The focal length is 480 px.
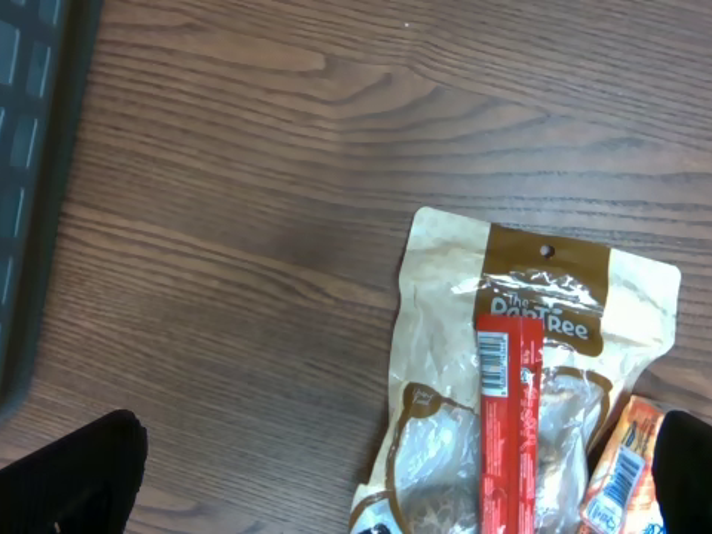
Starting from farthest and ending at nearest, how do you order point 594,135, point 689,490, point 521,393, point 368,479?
point 368,479, point 594,135, point 521,393, point 689,490

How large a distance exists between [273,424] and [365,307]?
0.09 m

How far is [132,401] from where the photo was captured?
1.020 feet

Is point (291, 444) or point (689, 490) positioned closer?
point (689, 490)

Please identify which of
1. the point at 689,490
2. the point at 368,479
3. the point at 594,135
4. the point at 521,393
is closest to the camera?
the point at 689,490

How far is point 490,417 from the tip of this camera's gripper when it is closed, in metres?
0.17

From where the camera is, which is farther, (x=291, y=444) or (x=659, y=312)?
(x=291, y=444)

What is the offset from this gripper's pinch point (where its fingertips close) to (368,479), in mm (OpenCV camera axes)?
(2, 96, 198)

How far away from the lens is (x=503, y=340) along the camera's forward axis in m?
0.24

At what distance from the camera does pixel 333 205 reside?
0.28 m

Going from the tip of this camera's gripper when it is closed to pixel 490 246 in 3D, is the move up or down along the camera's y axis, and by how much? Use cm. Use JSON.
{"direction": "up", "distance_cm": 4.5}

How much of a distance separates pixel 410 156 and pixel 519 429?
0.526 feet

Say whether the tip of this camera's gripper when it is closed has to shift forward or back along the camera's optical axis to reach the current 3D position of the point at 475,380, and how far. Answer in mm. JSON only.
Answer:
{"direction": "forward", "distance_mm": 159}

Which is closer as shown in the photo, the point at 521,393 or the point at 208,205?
the point at 521,393

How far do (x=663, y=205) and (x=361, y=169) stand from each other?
0.570 ft

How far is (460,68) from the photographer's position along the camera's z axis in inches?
10.66

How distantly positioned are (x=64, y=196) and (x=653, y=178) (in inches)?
13.78

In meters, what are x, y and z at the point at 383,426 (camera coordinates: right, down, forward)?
(0.017, 0.096, 0.289)

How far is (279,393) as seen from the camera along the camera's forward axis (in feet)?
0.98

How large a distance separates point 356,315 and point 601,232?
0.15m

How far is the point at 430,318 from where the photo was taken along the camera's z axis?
263 mm

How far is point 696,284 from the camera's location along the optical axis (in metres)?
0.26

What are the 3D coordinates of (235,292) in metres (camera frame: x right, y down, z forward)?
(-0.072, 0.016, 0.297)

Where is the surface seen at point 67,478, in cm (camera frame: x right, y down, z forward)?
(-4.4, 3.2, 7.6)

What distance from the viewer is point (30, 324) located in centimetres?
30.2

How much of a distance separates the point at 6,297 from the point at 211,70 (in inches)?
6.55

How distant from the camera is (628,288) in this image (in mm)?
255
